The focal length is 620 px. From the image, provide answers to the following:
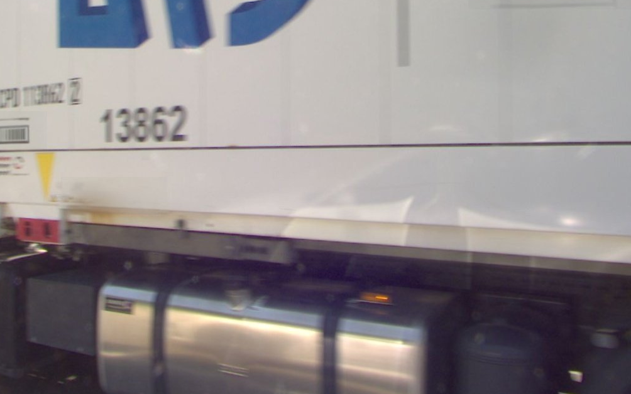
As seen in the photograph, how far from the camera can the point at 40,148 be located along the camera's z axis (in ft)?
9.93

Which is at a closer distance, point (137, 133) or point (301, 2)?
point (301, 2)

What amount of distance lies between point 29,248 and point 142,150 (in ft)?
6.53

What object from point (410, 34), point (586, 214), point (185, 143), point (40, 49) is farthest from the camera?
point (40, 49)

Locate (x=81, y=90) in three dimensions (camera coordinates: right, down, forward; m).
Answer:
(-1.12, -0.49, 2.83)

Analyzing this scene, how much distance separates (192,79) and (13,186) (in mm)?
1385

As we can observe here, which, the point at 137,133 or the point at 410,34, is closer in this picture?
the point at 410,34

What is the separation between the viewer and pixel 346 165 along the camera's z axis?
7.56 ft

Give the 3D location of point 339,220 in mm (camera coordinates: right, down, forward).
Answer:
(82, 80, 2325)

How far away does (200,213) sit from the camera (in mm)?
2590

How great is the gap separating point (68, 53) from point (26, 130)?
485 millimetres

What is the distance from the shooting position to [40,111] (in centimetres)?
302

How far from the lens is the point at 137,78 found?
8.89 feet

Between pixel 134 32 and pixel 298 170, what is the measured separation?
104cm

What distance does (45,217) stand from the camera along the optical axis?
3.10 metres

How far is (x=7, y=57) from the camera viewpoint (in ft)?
10.5

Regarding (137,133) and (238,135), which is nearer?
(238,135)

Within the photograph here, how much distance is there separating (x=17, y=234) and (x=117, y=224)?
101 centimetres

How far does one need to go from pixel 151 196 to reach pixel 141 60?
1.97 ft

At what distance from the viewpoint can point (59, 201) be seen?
2971 millimetres

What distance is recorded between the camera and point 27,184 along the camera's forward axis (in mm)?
3090

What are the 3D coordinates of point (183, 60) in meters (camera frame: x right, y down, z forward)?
(-0.57, -0.57, 2.61)

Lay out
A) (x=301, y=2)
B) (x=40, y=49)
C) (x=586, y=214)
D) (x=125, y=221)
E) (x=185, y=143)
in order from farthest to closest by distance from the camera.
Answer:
1. (x=40, y=49)
2. (x=125, y=221)
3. (x=185, y=143)
4. (x=301, y=2)
5. (x=586, y=214)
